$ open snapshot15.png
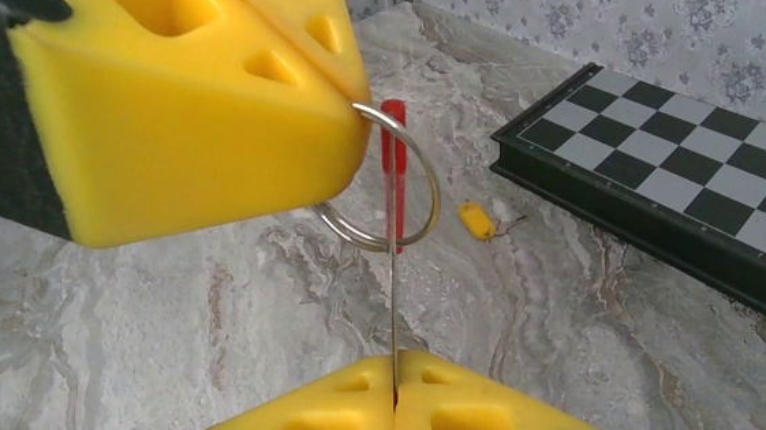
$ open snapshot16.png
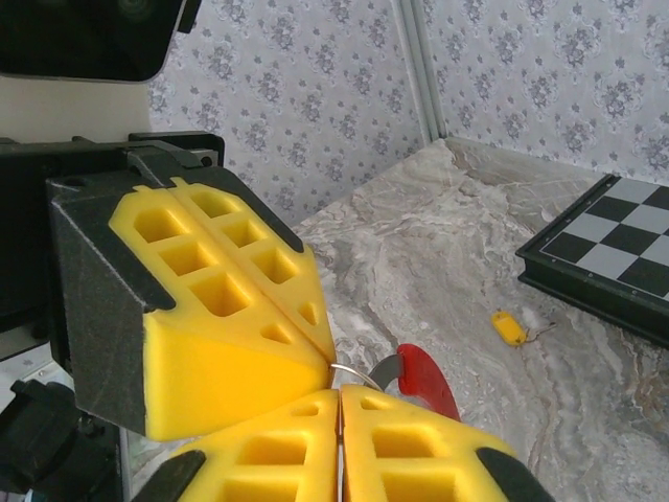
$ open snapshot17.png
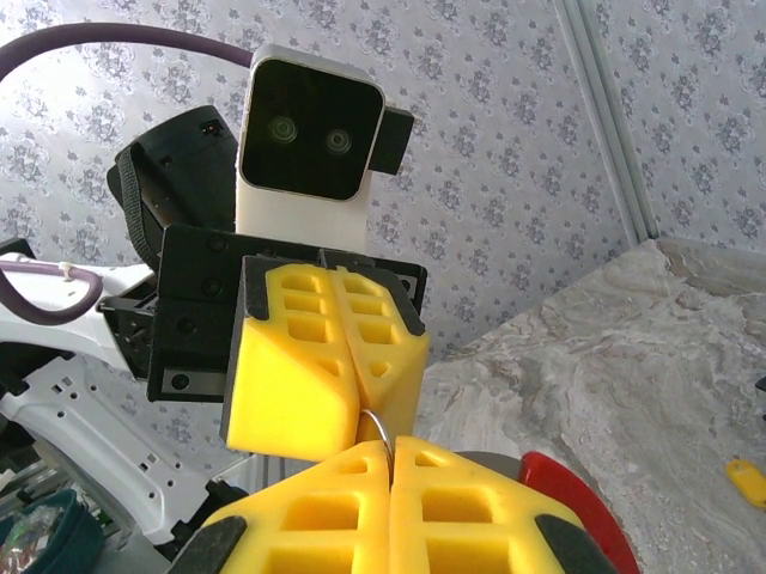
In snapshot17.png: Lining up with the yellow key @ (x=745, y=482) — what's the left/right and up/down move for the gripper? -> Right: 29.7 centimeters, then down: 23.7 centimeters.
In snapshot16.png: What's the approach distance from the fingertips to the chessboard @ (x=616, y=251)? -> About 30.3 centimeters.
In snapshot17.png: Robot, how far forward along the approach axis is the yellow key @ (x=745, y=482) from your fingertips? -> About 20.7 centimeters.
